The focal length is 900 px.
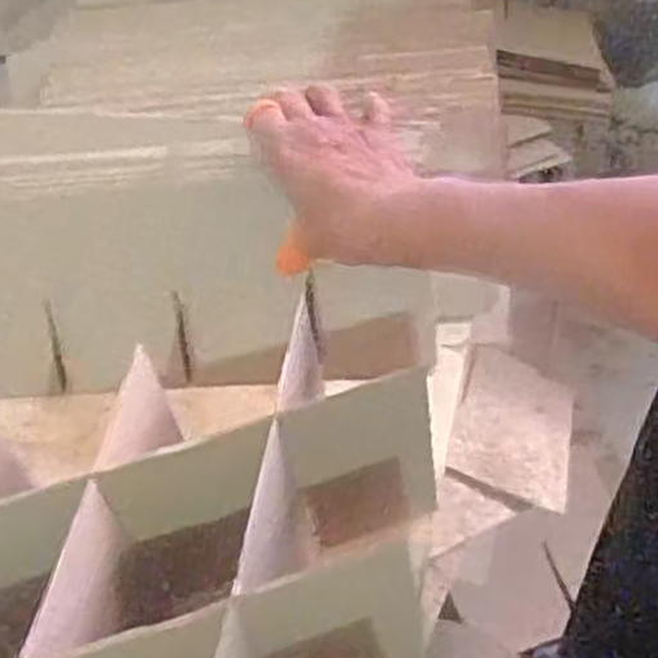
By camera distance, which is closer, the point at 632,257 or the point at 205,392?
the point at 632,257

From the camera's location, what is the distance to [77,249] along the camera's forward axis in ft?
1.861

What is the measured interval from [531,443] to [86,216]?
1.149 ft

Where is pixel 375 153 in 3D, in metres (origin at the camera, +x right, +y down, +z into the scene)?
(0.025, -0.094, 0.478)

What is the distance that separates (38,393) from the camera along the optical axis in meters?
0.591

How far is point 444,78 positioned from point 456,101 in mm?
21

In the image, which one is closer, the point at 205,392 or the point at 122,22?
the point at 205,392

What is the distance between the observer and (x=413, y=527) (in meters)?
0.505

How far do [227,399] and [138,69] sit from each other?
0.805 ft

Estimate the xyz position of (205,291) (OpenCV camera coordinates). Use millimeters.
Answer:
(-77, -24, 561)

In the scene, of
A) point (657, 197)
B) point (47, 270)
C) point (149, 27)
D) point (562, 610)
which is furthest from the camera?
point (562, 610)

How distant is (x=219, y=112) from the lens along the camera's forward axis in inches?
23.08

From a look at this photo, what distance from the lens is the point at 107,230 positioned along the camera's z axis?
55.9 centimetres

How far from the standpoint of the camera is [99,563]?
0.413 meters

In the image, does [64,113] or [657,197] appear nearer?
[657,197]

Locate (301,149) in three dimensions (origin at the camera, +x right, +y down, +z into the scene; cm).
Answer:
(-1.4, -9.5, 47.1)

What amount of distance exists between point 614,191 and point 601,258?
0.102 ft

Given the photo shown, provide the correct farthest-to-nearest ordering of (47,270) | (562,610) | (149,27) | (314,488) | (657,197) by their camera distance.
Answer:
(562,610) > (149,27) > (47,270) > (314,488) > (657,197)

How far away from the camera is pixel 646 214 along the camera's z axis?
37.6 cm

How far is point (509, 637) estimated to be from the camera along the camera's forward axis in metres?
0.784

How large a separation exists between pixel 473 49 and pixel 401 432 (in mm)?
299

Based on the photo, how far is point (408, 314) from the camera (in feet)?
1.839

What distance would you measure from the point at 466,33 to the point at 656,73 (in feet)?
1.214
